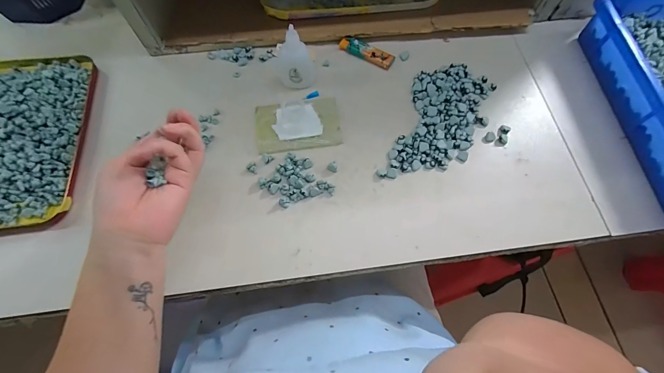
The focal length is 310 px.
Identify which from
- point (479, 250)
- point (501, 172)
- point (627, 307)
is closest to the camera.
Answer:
point (479, 250)

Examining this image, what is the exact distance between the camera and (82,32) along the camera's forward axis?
465 millimetres

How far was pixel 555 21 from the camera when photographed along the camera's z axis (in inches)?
18.55

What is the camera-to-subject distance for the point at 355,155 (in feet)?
1.240

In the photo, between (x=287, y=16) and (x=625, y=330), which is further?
(x=625, y=330)

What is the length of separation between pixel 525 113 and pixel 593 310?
106.1 centimetres

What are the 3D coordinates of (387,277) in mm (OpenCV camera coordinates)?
(83, 137, 461)

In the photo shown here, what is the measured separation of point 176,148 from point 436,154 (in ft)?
0.936

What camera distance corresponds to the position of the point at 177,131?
10.78 inches

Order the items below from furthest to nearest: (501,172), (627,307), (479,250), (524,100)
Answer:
(627,307)
(524,100)
(501,172)
(479,250)

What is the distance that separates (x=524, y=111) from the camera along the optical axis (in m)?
0.411

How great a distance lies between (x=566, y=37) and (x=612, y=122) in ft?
0.505

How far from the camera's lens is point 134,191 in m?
0.252

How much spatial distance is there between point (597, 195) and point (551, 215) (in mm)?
67

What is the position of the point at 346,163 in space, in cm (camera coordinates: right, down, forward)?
(1.8, -2.8, 37.4)

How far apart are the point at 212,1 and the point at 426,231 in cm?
45.6

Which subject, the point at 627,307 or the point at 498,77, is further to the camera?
the point at 627,307

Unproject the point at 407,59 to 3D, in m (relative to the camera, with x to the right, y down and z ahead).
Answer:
(0.109, -0.184, 0.442)

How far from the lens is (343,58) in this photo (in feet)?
1.432

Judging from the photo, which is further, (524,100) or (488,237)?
(524,100)

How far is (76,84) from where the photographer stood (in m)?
0.402

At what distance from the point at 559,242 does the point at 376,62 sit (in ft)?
1.038

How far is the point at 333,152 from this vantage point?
38.0 cm
